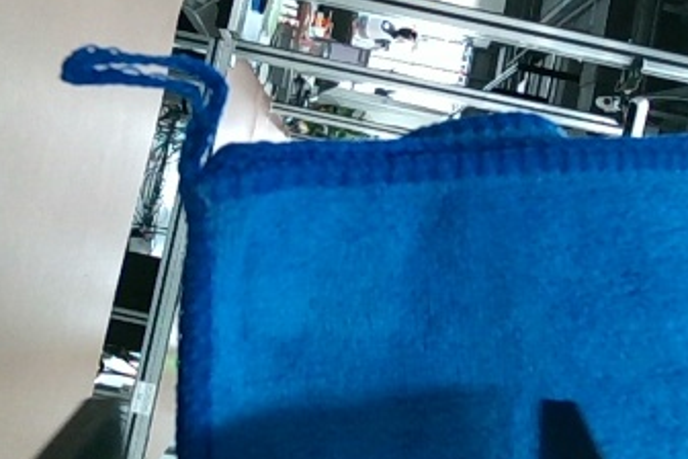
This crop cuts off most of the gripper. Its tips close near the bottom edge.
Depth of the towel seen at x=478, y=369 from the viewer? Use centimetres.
14.8cm.

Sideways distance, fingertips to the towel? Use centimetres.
Right: 2.8cm.

